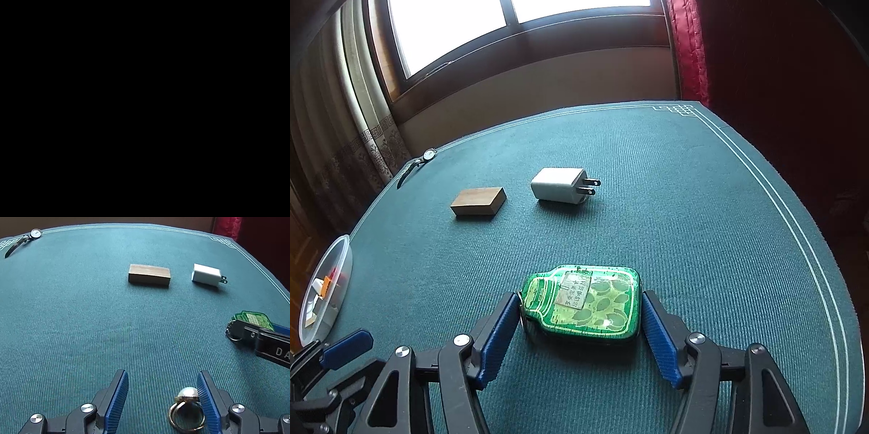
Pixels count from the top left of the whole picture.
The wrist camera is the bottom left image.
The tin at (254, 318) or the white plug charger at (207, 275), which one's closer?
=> The tin.
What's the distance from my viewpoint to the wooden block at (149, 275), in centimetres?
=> Around 23.7 centimetres.
